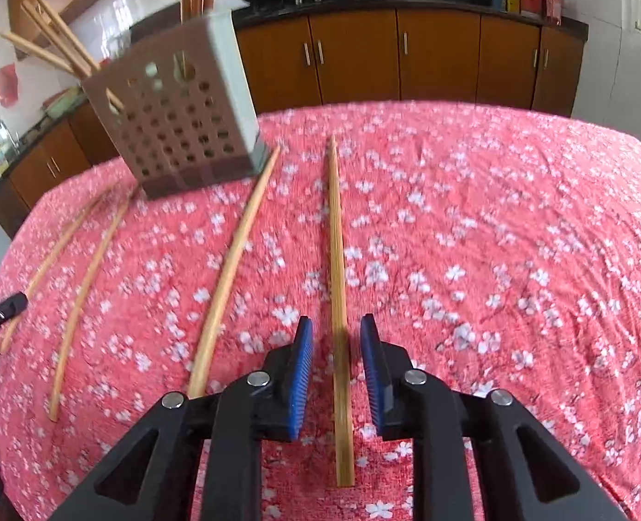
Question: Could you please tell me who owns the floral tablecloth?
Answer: The photo can't show that.

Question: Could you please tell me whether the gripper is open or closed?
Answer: It is open.

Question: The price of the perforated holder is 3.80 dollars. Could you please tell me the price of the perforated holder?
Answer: The perforated holder's price is 3.80 dollars.

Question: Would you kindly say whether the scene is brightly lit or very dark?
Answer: It is brightly lit.

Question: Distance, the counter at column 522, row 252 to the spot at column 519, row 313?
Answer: 44 millimetres.

